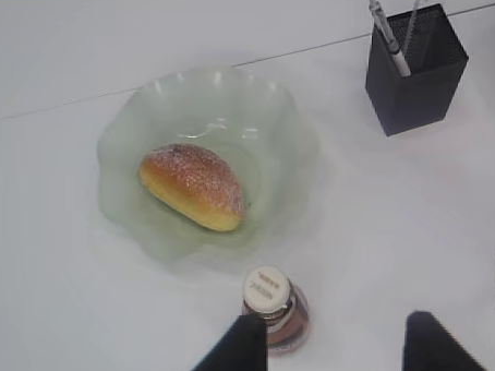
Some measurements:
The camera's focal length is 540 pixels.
(1) how far forward along the tool axis is the coffee @ [272, 308] relative to the finger tips
Solution: Approximately 21.7 cm
(2) Before grasping the coffee @ [272, 308], should you move the gripper right?
Solution: No
